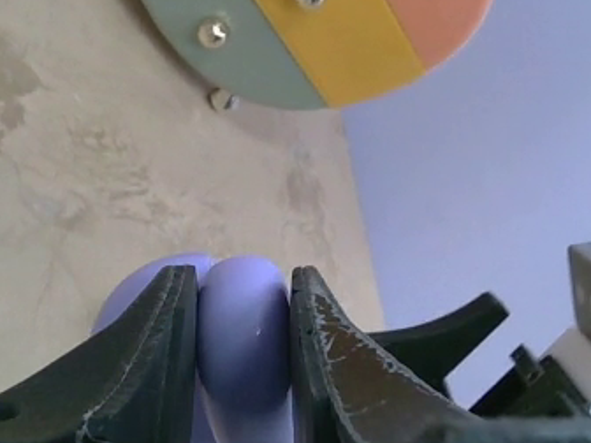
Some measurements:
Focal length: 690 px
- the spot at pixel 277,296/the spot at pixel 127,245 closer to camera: The spot at pixel 277,296.
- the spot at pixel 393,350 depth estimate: 35 cm.
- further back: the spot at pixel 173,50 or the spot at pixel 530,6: The spot at pixel 530,6.
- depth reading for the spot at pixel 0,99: 37 cm.
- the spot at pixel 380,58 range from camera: 49 cm.
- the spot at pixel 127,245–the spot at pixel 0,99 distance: 12 cm.
